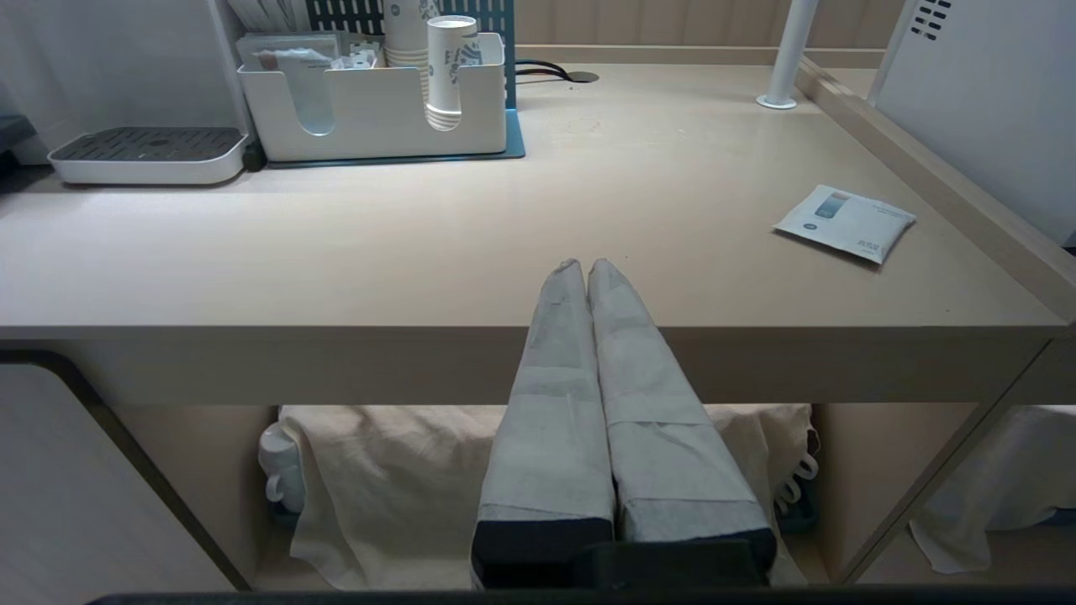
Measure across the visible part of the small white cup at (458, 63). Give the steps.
True size ≈ 5.5 cm
Endpoints: (429, 64), (480, 63)
Apparent size = √((480 − 429)² + (64 − 63)²) = 51 px
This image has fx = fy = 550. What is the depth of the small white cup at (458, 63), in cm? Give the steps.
Distance = focal length × true size / apparent size = 550 × 5.5 / 51 = 59.3 cm
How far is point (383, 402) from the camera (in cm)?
48.3
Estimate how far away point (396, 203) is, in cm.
56.2
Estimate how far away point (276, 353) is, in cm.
43.8
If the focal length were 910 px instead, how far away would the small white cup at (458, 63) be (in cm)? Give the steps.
Distance = focal length × true size / apparent size = 910 × 5.5 / 51 = 98.1 cm
